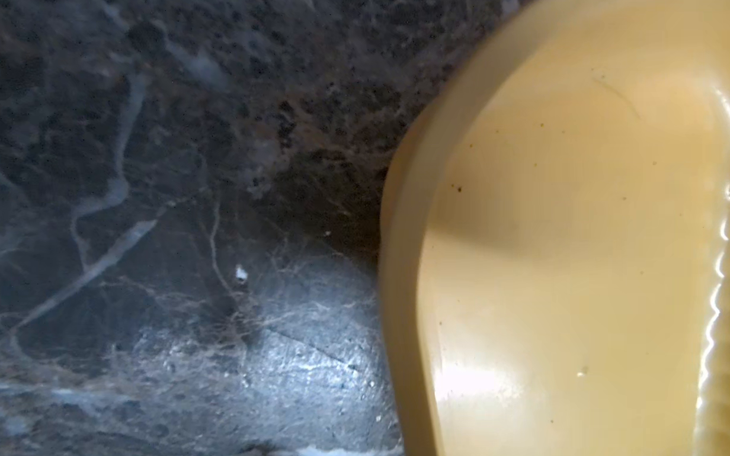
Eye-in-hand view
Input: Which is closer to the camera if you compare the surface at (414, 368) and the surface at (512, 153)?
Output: Looks like the surface at (414, 368).
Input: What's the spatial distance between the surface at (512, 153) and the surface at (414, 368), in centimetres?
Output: Approximately 8.4 cm.
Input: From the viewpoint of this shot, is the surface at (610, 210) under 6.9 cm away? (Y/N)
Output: N
